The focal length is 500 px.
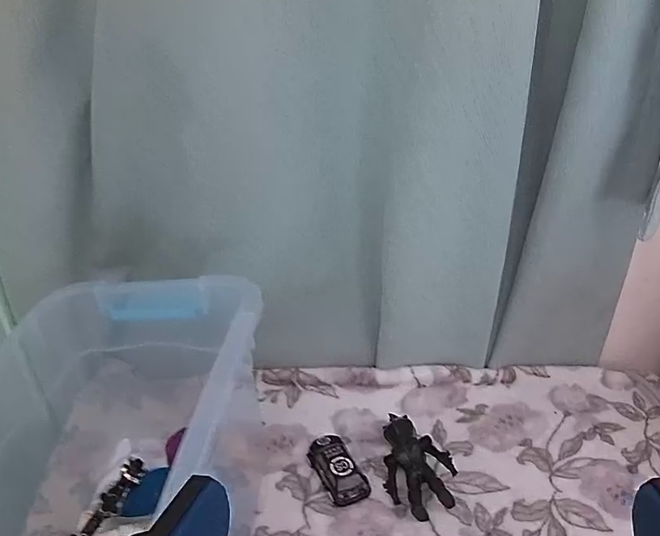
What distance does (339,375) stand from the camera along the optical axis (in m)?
0.496

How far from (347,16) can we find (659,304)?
16.03 inches

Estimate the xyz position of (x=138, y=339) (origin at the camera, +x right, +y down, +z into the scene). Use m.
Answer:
(-0.168, 0.056, 0.409)

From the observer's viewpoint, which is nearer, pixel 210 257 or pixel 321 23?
pixel 321 23

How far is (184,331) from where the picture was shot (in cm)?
39.8

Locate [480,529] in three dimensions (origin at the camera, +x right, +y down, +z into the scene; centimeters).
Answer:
(11.0, 20.0, 33.0)

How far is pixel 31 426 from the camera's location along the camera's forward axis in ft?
1.128

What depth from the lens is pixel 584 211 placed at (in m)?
0.368

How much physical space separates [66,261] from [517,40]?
0.422m

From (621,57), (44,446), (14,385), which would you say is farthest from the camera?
(44,446)

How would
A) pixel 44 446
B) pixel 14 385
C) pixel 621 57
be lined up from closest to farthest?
pixel 621 57 → pixel 14 385 → pixel 44 446

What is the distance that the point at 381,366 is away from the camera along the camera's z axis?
1.600 ft

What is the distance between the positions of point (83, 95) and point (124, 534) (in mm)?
340

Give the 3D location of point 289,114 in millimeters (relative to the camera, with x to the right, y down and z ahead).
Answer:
(-33, -115, 364)

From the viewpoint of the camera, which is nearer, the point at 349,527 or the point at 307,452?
the point at 349,527

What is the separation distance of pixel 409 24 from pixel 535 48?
0.092 meters

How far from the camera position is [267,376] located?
0.510 meters

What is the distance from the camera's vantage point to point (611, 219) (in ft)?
1.244

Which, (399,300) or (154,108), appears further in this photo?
(399,300)

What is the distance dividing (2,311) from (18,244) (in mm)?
71

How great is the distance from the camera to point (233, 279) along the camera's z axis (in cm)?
37.7

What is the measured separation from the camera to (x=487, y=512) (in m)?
0.343

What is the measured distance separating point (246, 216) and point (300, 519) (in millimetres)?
247
